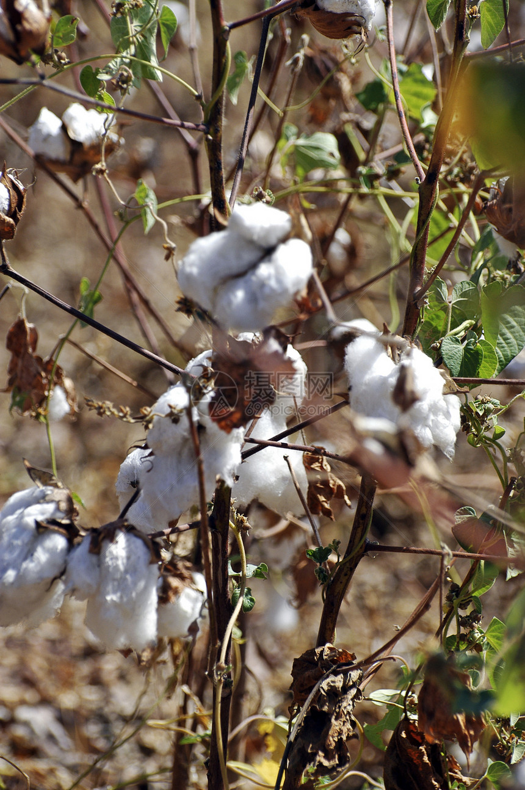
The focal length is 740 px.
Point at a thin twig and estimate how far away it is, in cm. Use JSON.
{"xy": [303, 502], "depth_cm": 43.7}
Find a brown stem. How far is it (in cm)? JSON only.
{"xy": [347, 561], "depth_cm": 40.8}
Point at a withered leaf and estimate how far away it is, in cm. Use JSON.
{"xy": [446, 706], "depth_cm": 34.4}
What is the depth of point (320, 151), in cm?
58.8
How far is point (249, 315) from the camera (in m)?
0.29
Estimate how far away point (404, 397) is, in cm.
32.1
